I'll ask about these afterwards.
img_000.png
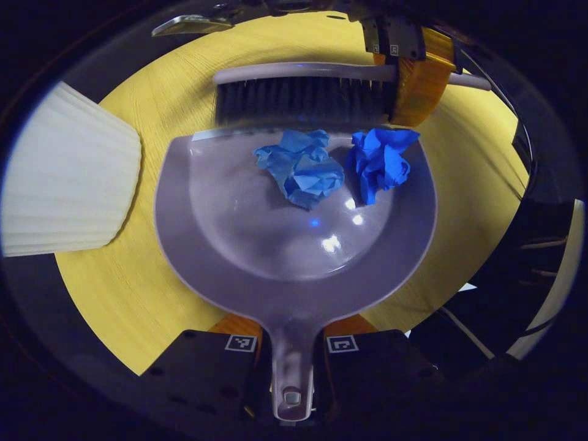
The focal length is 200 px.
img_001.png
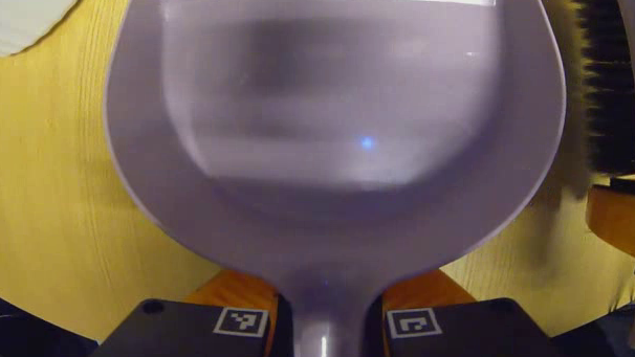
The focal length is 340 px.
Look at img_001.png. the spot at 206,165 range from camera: 15.0cm.
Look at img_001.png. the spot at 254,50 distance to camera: 14.2cm.
